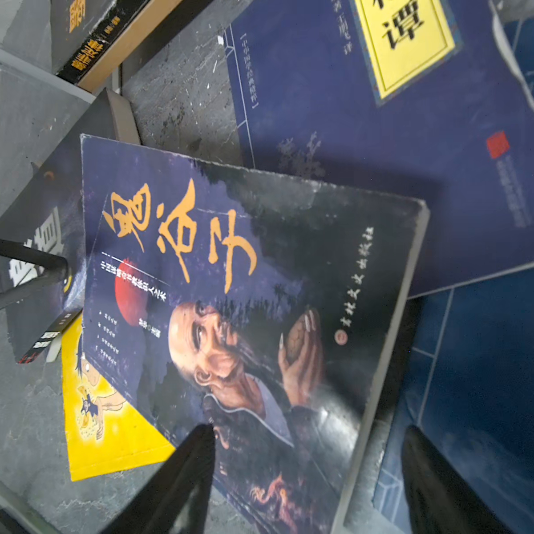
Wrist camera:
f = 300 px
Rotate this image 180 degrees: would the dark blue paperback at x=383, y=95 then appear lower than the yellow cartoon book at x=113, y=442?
Yes.
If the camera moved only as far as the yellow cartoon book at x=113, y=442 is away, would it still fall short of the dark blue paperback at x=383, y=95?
No.
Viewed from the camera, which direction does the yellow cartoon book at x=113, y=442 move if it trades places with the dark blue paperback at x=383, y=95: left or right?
Right.
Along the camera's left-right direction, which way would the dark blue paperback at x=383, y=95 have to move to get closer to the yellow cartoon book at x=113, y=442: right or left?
Left.
